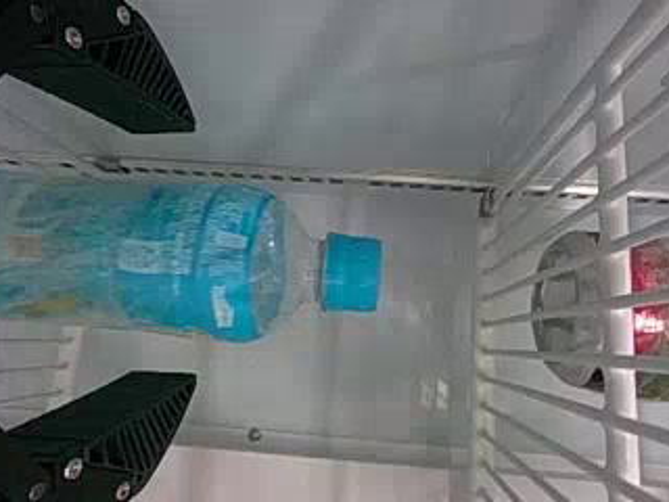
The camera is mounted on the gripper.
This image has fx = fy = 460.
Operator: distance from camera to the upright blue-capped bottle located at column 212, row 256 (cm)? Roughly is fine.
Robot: 16 centimetres
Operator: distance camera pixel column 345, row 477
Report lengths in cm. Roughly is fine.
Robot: 30 centimetres
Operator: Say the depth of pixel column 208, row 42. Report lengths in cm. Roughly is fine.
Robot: 18 centimetres
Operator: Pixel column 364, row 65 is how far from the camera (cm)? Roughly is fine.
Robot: 19 centimetres
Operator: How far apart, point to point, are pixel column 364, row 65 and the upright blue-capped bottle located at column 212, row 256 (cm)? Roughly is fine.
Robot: 10 centimetres
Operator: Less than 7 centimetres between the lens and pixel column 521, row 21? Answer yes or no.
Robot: no
